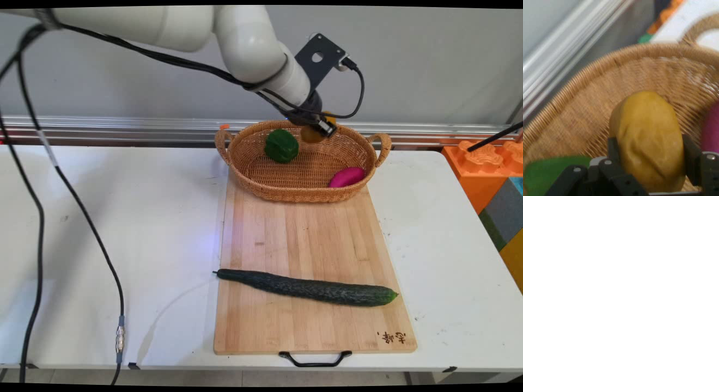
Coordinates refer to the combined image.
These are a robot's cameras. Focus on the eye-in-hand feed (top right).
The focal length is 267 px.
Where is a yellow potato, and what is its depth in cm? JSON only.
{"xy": [649, 139], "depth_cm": 16.3}
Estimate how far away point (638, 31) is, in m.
0.745
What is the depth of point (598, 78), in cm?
34.2
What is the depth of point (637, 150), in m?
0.162
